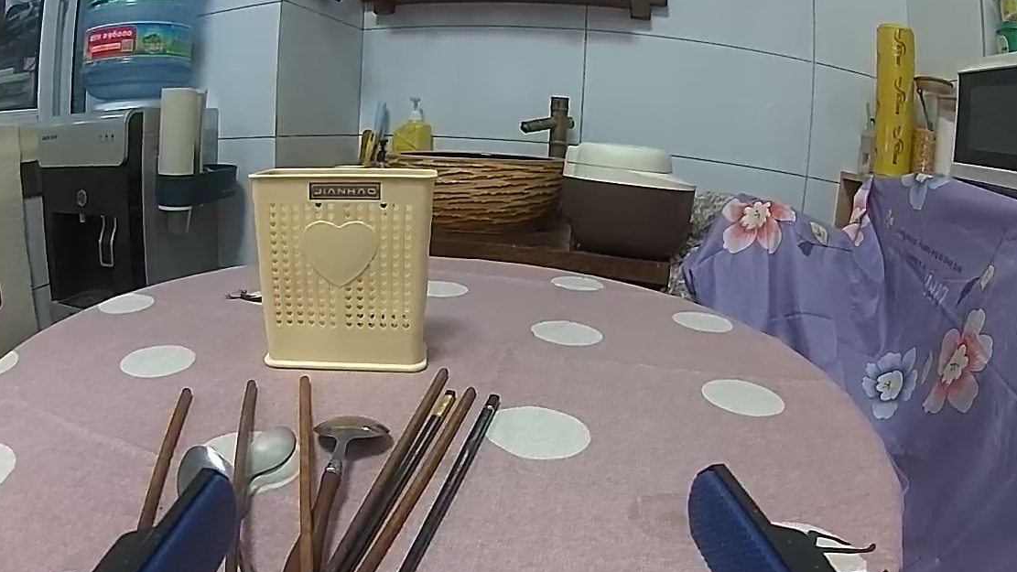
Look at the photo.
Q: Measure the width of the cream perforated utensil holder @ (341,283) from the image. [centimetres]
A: About 12.9 centimetres
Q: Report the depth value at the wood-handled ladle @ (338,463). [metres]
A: About 0.286 metres
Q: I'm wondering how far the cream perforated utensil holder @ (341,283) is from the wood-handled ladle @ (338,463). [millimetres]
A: About 167 millimetres
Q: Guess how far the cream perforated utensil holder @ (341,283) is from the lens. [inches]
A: About 16.4 inches
